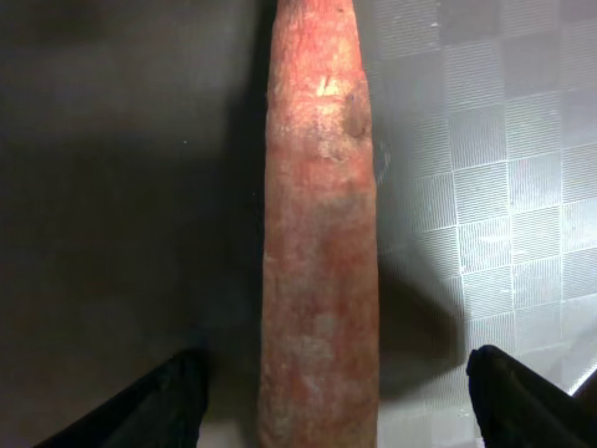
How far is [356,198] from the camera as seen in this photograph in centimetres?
6.9

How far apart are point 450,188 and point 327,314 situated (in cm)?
3.9

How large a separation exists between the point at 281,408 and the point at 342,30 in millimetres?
68

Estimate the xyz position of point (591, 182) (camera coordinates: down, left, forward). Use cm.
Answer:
(-0.9, -6.6, 8.5)

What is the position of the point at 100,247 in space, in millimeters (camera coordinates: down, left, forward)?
(5, 42, 89)

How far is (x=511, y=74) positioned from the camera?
7.8 cm

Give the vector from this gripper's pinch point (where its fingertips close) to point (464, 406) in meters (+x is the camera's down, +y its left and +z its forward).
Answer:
(0.014, -0.036, 0.007)

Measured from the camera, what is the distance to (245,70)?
79 mm

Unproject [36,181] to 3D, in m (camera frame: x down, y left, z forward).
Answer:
(-0.009, 0.052, 0.085)

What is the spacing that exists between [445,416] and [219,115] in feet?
0.30

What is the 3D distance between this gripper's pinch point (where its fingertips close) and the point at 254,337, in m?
0.02

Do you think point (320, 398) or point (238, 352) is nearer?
point (320, 398)

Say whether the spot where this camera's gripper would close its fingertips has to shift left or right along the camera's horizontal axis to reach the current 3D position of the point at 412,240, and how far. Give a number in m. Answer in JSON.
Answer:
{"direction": "right", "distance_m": 0.018}

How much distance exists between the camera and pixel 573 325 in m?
0.10

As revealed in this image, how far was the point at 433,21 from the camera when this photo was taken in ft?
0.25

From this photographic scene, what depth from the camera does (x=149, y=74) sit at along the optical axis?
0.261ft

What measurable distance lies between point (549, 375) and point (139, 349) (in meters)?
0.10

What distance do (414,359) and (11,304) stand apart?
92 millimetres

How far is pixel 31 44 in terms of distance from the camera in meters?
0.08

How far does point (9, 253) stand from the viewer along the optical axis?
90mm

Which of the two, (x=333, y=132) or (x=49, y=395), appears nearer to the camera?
(x=333, y=132)

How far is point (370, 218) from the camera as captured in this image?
72 millimetres

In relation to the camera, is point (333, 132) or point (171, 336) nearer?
point (333, 132)
